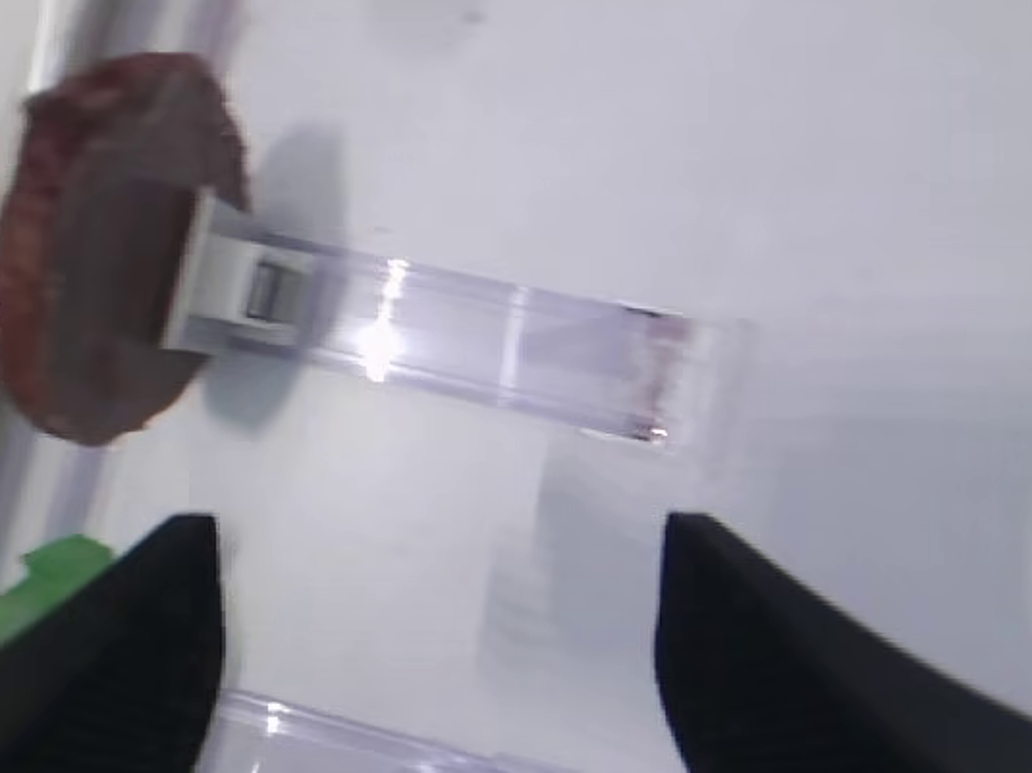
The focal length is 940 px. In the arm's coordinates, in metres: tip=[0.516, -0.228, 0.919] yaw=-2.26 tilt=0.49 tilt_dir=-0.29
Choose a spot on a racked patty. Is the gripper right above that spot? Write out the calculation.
Racked patty: at (91, 247)
Where the gripper would land: (536, 509)
Error right in the picture ~ -0.082 m
Error up in the picture ~ 0.057 m
Picture right, in the arm's axes = (cos(yaw), sin(yaw)) = (cos(-2.26), sin(-2.26)) = (-0.636, -0.772)
Picture up, in the arm's axes = (-sin(yaw), cos(yaw)) = (0.772, -0.636)
Move = error right * picture right + error up * picture up = -0.082 * (-0.636, -0.772) + 0.057 * (0.772, -0.636) = (0.096, 0.027) m
Goal = tip + move = (0.516, -0.228) + (0.096, 0.027) = (0.612, -0.201) m
Length of the move = sqrt(0.096**2 + 0.027**2) = 0.100 m
Lined up (within 0.02 m)? 0.100 >= 0.02, so no
